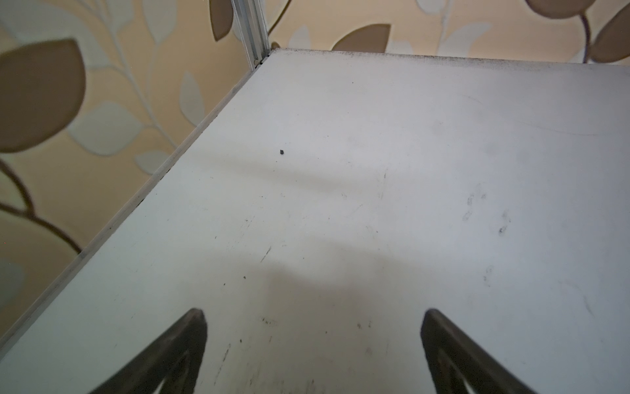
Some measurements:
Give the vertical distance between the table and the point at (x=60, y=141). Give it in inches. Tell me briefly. The point at (x=60, y=141) is 1.8 inches above the table.
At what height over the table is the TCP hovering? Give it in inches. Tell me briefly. The tool tip's height over the table is 2.2 inches.
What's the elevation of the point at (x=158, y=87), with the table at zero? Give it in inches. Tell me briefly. Measured up from the table, the point at (x=158, y=87) is at 1.3 inches.
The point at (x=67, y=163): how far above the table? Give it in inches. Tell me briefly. Measured up from the table, the point at (x=67, y=163) is at 1.2 inches.
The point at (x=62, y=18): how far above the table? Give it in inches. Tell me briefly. Measured up from the table, the point at (x=62, y=18) is at 4.5 inches.
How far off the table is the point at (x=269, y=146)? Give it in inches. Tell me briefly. Relative to the table, the height of the point at (x=269, y=146) is 0.0 inches.
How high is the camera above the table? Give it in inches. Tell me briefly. The camera is 6.3 inches above the table.
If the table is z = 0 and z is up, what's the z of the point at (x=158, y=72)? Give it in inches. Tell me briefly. The point at (x=158, y=72) is 1.8 inches above the table.
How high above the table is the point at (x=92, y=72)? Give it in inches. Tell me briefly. Relative to the table, the height of the point at (x=92, y=72) is 3.0 inches.
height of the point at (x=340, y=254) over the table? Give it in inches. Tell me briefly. Measured up from the table, the point at (x=340, y=254) is at 0.0 inches.
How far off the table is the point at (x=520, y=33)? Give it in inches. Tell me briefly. The point at (x=520, y=33) is 0.8 inches above the table.
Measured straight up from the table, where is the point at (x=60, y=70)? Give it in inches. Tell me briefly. Relative to the table, the height of the point at (x=60, y=70) is 3.4 inches.
